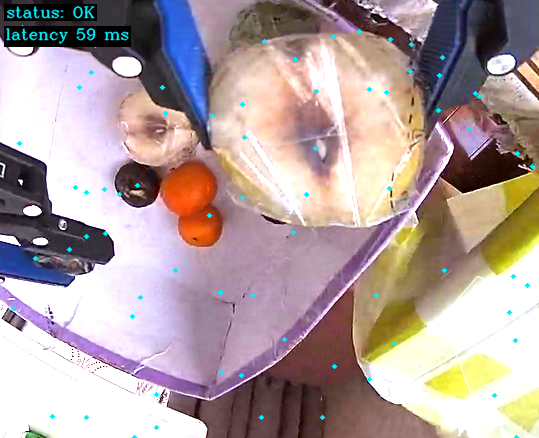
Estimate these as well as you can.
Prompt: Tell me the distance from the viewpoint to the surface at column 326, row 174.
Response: About 4.1in.

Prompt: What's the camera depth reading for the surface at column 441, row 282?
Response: About 8.4in.

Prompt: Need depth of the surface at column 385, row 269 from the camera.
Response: About 11.9in.

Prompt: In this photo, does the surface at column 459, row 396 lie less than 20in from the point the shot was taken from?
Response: Yes.

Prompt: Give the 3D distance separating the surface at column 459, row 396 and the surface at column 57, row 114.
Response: About 16.8in.

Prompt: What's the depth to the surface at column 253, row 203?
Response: About 4.6in.

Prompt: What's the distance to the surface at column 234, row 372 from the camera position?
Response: About 11.9in.

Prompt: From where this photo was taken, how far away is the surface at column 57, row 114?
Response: About 11.6in.

